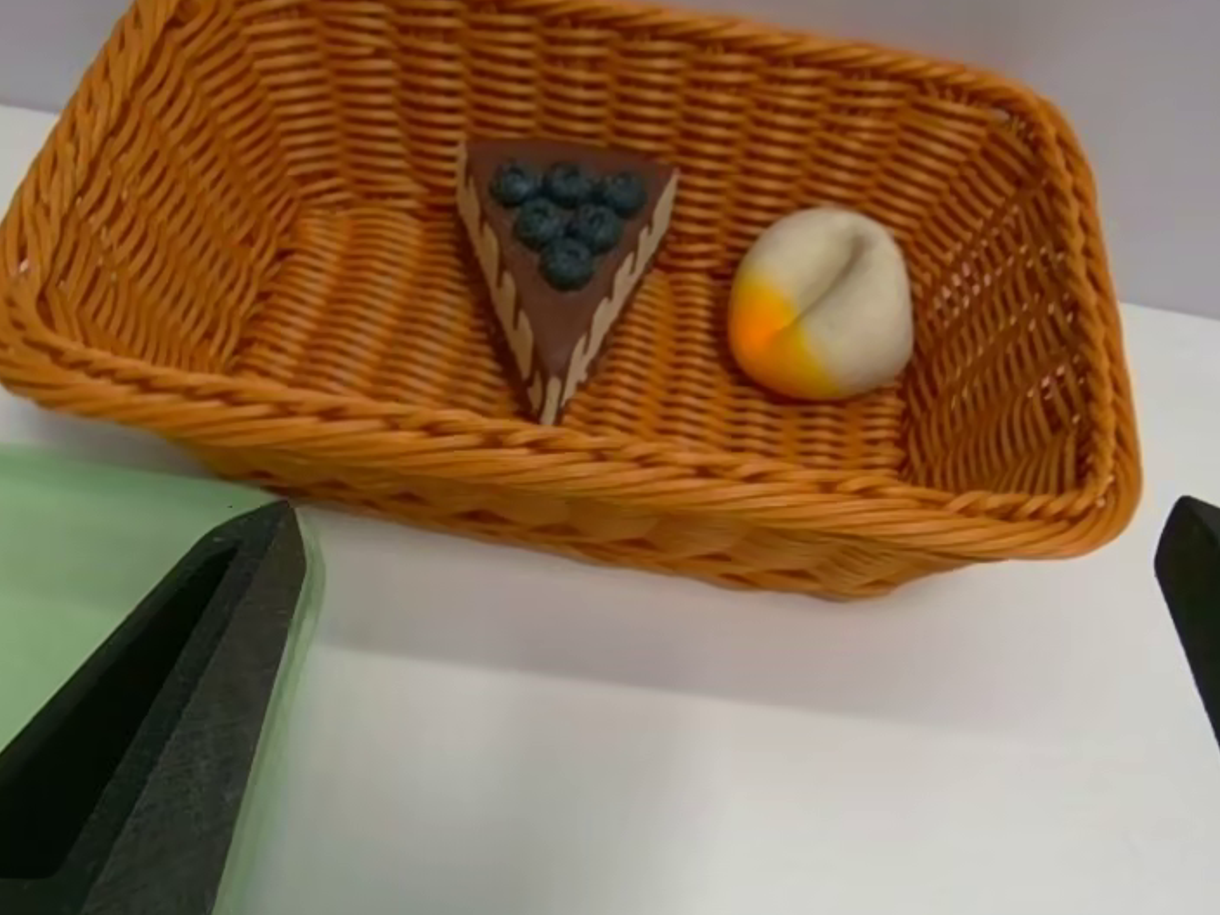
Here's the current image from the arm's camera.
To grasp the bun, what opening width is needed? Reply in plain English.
The bun: about 59 mm.
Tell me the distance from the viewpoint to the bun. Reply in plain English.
Somewhere near 365 mm.
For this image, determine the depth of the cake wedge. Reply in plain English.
Depth: 337 mm.
